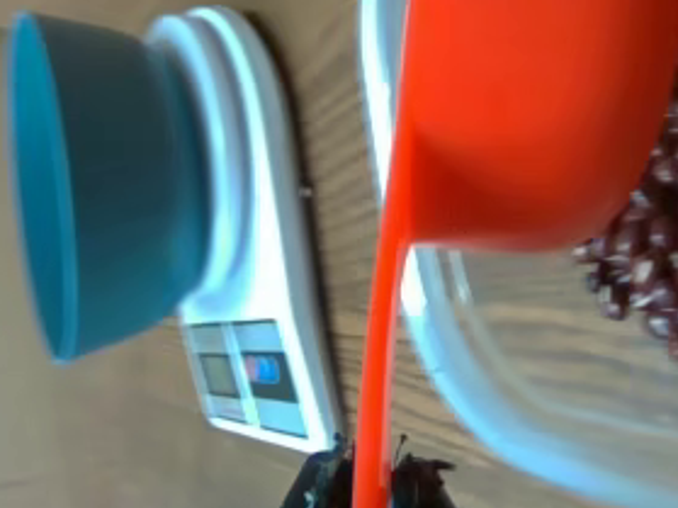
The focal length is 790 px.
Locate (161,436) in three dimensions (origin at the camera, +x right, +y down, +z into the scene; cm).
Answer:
(-13.9, 14.4, 64.6)

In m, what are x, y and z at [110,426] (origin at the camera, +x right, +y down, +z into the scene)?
(-0.227, 0.172, 0.820)

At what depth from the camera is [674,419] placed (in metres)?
0.193

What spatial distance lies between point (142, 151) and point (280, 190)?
60 mm

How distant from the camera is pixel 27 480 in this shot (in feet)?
3.670

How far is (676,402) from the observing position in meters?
0.192

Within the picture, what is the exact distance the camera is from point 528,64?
9.2cm

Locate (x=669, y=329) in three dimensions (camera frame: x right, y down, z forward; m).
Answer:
(0.064, 0.014, 0.149)

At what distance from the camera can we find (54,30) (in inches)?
13.17

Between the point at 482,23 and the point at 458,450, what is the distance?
0.213 m

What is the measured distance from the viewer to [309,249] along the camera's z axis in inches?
13.96

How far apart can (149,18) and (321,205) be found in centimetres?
28.2

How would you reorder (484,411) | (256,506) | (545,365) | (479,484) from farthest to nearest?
(256,506) → (479,484) → (545,365) → (484,411)

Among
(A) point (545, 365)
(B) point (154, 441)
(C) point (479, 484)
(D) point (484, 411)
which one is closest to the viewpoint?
(D) point (484, 411)

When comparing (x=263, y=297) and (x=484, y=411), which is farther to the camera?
(x=263, y=297)

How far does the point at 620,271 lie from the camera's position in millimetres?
157

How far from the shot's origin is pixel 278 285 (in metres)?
0.348

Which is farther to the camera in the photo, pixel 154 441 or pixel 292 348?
pixel 154 441

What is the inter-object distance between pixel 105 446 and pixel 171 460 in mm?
250

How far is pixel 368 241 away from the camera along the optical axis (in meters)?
0.317

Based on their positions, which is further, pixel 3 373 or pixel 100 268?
pixel 3 373

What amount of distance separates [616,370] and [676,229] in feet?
0.236

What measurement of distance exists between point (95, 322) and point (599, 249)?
0.242 metres
